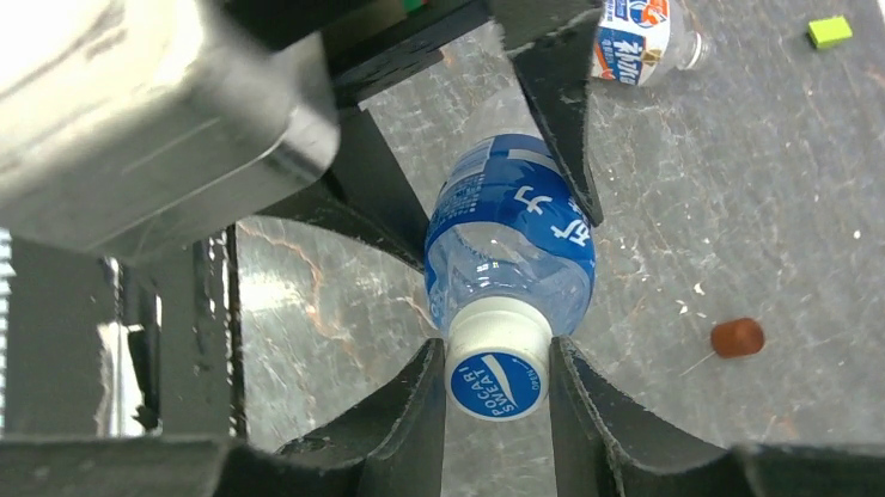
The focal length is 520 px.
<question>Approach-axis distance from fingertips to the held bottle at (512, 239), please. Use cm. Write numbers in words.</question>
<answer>Three centimetres.</answer>
